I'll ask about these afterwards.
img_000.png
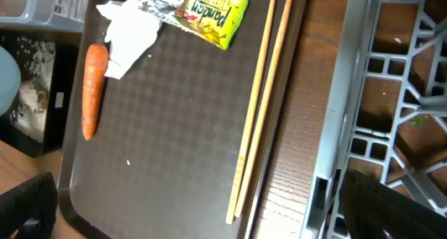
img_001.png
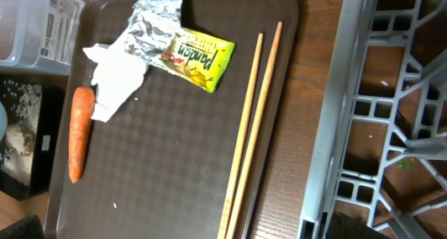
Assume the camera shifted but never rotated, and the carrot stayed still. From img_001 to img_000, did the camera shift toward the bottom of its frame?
Yes.
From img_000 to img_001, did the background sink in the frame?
Yes.
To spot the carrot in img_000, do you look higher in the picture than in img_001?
Yes.
